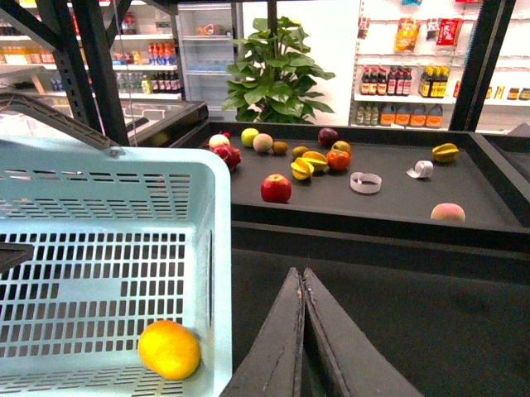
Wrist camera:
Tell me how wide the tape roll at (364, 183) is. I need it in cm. 10.3 centimeters
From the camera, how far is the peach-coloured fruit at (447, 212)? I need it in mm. 884 millimeters
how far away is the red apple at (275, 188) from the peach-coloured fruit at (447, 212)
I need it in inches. 19.2 inches
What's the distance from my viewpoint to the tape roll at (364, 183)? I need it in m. 1.139 meters
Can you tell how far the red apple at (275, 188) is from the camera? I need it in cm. 103.1 centimeters
